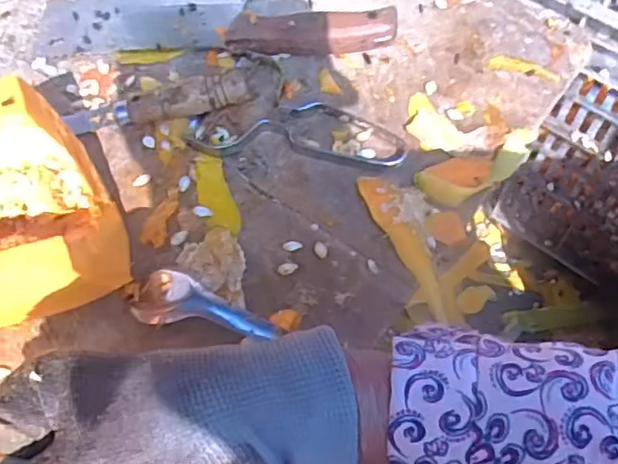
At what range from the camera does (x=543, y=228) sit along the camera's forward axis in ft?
2.112

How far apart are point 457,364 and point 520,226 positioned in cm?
51.1

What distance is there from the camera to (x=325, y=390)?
0.606ft

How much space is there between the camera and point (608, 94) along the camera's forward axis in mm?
513

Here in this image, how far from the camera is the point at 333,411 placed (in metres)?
0.184

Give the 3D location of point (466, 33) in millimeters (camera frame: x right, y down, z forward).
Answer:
(126, -158, 464)

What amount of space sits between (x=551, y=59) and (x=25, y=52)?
1.347ft

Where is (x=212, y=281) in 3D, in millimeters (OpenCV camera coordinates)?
(-57, 29, 350)

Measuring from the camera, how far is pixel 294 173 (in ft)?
1.290

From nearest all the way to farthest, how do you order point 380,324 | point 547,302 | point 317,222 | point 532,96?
point 380,324, point 317,222, point 532,96, point 547,302

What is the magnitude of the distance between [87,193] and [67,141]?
0.035m

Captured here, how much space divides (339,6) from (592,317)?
1.412 ft

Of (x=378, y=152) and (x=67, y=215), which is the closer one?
(x=67, y=215)

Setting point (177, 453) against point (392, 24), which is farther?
point (392, 24)

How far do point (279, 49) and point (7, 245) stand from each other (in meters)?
0.244

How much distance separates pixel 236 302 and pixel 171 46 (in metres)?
0.222

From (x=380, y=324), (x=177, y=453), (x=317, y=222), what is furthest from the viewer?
(x=317, y=222)

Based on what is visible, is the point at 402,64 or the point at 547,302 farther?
the point at 547,302

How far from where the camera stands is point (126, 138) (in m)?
0.420

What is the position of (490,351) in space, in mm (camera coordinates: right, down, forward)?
(63, 42, 199)

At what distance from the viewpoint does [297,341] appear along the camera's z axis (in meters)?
0.193

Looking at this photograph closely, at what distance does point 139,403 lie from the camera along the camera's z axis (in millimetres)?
176

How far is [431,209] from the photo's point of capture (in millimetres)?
369
